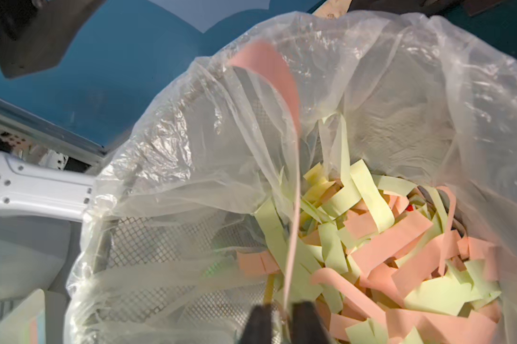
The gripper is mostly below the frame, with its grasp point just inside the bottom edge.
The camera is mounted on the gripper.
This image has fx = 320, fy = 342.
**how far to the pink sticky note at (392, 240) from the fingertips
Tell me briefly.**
Roughly 21.1 centimetres.

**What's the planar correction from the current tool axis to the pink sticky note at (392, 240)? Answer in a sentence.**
It's 10.1 centimetres right and 10.7 centimetres down in the gripper's frame.

